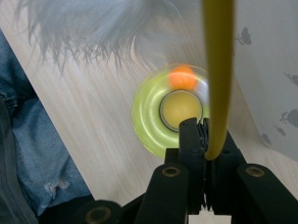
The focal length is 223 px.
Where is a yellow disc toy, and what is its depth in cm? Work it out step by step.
Pixel: (168, 115)
Opposite edges: (162, 119), (196, 96)
Span in pixels = √((196 − 162)² + (119 − 96)²) = 41 px
Physical span ≈ 3.2 cm
Distance = focal length × physical span / span in pixels = 223 × 3.2 / 41 = 17.4 cm
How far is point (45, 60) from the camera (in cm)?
30.0
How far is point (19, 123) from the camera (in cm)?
33.9
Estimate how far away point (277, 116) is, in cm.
24.5
